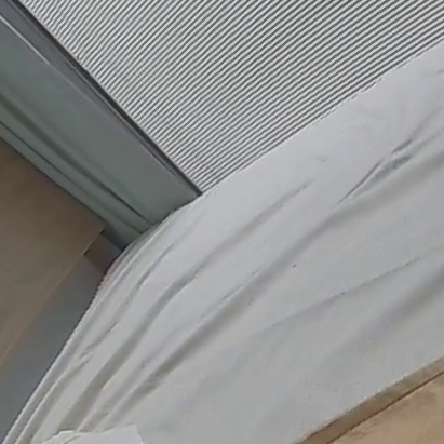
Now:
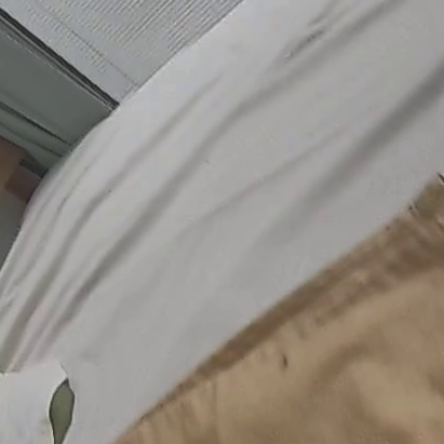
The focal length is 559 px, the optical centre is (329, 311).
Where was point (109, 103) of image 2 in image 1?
[192, 189]
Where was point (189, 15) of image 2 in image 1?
[277, 119]
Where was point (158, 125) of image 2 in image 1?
[244, 222]
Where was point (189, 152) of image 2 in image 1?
[276, 254]
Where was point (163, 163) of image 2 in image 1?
[249, 260]
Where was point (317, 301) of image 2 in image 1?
[395, 407]
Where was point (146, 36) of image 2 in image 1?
[225, 127]
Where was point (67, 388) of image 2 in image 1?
out of view
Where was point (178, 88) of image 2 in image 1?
[265, 189]
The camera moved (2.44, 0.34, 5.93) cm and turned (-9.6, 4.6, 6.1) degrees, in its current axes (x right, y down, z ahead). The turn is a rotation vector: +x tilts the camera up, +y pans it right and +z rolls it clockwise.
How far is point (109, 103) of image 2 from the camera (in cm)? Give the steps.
Match in image 1: (192, 189)
Lens distortion: too large to triangulate
Estimated depth ≈ 124.0 cm
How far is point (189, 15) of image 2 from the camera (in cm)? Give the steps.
Match in image 1: (277, 119)
Lens distortion: too large to triangulate
Estimated depth ≈ 109.7 cm
